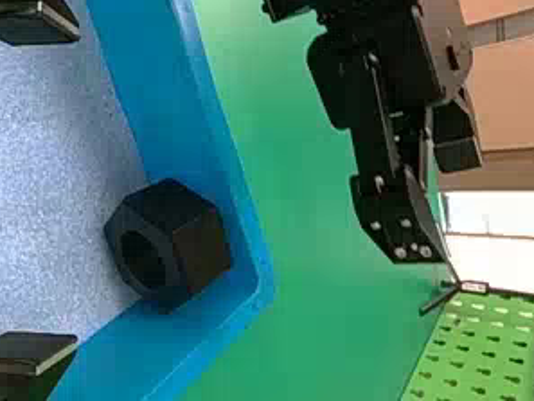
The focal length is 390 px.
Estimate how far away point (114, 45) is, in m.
0.30
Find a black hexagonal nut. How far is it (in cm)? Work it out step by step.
Position in the image: (164, 227)
Endpoints: (133, 194), (202, 286)
Size in pixels = √((202 - 133)² + (286 - 194)²) = 115 px
Actual size ≈ 8.6 cm
Distance from the camera = focal length · actual size / size in pixels = 390 · 8.6 / 115 = 29.2 cm
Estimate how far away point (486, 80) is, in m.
2.16
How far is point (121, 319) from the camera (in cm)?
31.3
